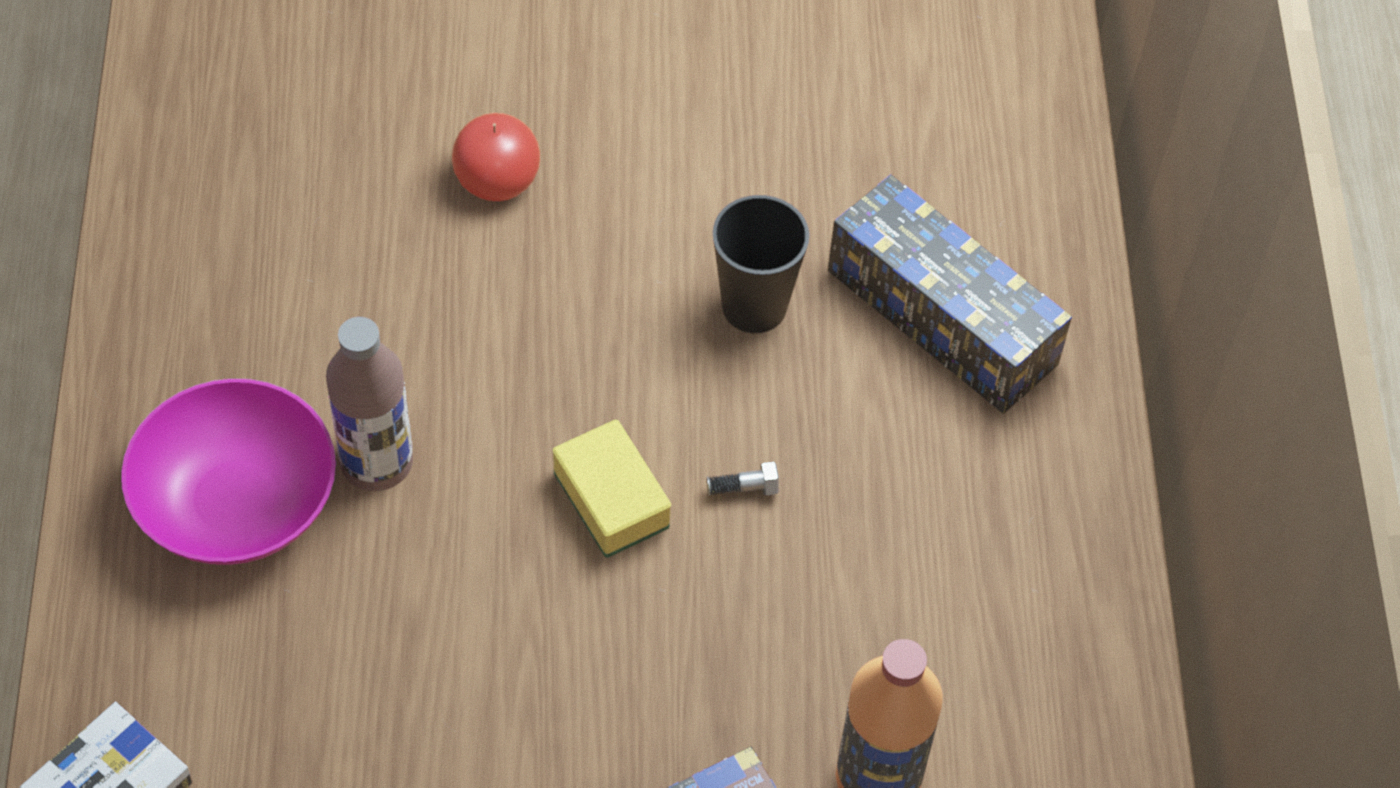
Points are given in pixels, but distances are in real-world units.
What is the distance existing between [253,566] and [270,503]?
55mm

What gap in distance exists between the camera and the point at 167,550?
2029 millimetres

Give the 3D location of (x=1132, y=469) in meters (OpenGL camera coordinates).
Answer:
(0.348, -0.061, -2.096)

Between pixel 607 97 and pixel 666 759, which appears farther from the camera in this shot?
pixel 607 97

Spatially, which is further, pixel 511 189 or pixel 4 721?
pixel 4 721

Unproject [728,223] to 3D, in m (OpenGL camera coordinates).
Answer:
(0.023, 0.138, -2.107)

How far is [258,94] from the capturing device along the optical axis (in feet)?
7.448

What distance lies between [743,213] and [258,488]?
44.7 centimetres

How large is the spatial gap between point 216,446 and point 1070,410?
2.264 feet

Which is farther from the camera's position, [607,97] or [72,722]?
[607,97]

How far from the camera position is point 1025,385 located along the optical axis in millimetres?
2112

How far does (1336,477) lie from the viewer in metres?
1.652

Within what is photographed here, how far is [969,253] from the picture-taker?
2.116 metres

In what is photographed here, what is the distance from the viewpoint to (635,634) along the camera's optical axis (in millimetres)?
2003

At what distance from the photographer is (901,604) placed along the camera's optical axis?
2.024m

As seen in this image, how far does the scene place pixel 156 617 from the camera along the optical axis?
1.997 meters

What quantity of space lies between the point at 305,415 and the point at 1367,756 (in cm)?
88.1
